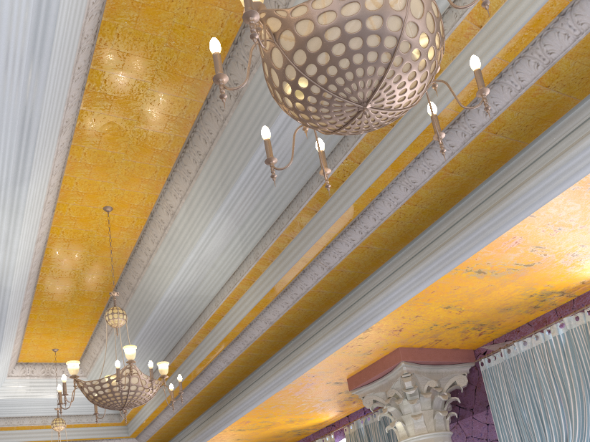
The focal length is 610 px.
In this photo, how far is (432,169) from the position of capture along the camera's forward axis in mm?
4581

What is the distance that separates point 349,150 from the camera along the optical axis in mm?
4769

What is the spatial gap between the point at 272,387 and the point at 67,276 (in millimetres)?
2764

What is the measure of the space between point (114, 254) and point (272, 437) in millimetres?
4040

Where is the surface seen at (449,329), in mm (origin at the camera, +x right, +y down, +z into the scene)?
(1526, 1054, 5968)

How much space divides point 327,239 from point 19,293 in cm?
372

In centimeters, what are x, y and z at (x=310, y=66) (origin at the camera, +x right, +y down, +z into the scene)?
(6, -52, 234)

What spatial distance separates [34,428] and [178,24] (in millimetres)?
7770

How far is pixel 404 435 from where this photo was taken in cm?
627

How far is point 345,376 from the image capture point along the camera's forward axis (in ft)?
22.5

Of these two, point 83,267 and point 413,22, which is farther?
point 83,267

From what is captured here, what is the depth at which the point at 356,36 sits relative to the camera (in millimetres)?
2255

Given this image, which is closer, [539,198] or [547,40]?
[547,40]

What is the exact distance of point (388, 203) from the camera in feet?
16.2

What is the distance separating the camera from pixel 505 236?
172 inches

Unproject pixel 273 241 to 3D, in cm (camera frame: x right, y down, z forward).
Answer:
(-20, 20, 575)

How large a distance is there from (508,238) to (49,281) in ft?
17.8

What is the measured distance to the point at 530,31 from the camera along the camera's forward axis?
147 inches

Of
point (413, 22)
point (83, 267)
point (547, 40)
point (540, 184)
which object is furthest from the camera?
point (83, 267)

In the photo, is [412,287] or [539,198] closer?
[539,198]

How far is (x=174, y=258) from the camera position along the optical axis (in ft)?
21.7

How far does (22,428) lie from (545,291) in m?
8.41

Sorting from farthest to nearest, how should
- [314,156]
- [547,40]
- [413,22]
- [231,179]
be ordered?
1. [231,179]
2. [314,156]
3. [547,40]
4. [413,22]
